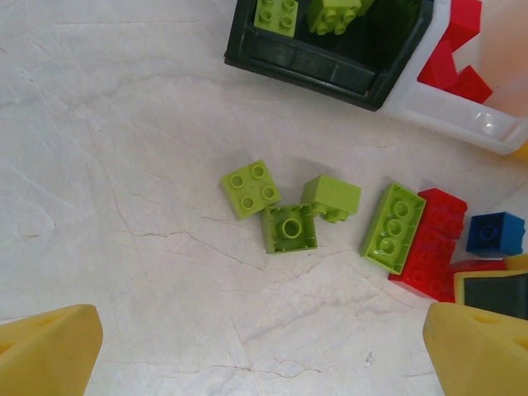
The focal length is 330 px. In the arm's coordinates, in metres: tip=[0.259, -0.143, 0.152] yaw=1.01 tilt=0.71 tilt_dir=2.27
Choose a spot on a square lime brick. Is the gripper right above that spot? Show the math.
Square lime brick: pixel (250, 189)
Where the gripper would land: (211, 291)
Error right in the picture ≈ 0.023 m
Error up in the picture ≈ 0.067 m
Picture right, in the arm's axes = (cos(yaw), sin(yaw)) = (cos(1.01), sin(1.01)) = (0.532, 0.847)
Picture up, in the arm's axes = (-sin(yaw), cos(yaw)) = (-0.847, 0.532)
Move = error right * picture right + error up * picture up = 0.023 * (0.532, 0.847) + 0.067 * (-0.847, 0.532) = (-0.045, 0.055) m
Goal = tip + move = (0.259, -0.143) + (-0.045, 0.055) = (0.214, -0.088) m
Length of the move = sqrt((-0.045)^2 + 0.055^2) = 0.071 m
Lined up (within 0.02 m)? 0.071 >= 0.02, so no
